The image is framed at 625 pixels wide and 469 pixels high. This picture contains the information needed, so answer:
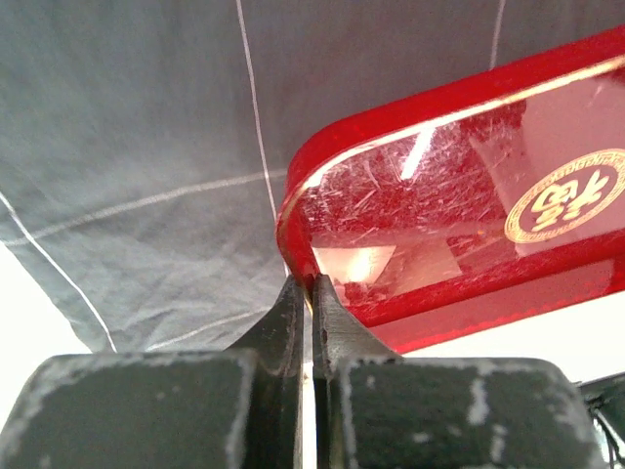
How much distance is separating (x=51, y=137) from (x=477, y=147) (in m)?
0.15

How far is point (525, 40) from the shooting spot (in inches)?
5.98

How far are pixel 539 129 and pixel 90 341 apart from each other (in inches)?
8.94

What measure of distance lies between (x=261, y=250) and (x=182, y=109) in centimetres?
7.7

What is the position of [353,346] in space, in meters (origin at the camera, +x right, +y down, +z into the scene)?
(0.008, 0.023, 0.080)

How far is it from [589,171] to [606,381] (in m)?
0.47

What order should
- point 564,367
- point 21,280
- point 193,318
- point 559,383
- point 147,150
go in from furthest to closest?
1. point 564,367
2. point 193,318
3. point 21,280
4. point 147,150
5. point 559,383

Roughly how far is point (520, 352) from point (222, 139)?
1.119 feet

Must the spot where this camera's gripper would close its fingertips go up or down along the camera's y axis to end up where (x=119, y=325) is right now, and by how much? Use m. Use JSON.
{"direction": "down", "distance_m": 0.027}

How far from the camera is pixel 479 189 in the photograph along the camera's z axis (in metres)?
0.16

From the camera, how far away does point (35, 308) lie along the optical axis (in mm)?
175

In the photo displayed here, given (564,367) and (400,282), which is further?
(564,367)

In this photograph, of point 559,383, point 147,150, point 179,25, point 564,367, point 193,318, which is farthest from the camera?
point 564,367

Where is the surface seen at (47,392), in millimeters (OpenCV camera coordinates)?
(-23, 13, 32)

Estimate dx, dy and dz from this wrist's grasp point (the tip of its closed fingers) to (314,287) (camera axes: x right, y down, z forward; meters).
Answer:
(0.002, -0.001, -0.021)

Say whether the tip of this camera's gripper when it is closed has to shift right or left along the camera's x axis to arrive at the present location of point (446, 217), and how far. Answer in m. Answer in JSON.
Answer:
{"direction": "right", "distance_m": 0.059}

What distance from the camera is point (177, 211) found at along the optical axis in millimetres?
161

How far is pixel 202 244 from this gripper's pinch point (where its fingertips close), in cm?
5.8

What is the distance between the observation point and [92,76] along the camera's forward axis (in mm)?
122

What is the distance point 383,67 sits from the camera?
146 millimetres

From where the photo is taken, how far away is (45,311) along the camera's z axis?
177mm

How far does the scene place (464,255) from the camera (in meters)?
0.18

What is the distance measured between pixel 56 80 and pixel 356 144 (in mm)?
98

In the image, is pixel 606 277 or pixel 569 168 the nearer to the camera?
pixel 569 168

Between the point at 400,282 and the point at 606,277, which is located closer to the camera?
the point at 400,282

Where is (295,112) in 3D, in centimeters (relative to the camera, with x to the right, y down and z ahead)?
(-0.8, -4.8, 14.8)

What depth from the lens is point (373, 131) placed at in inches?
4.46
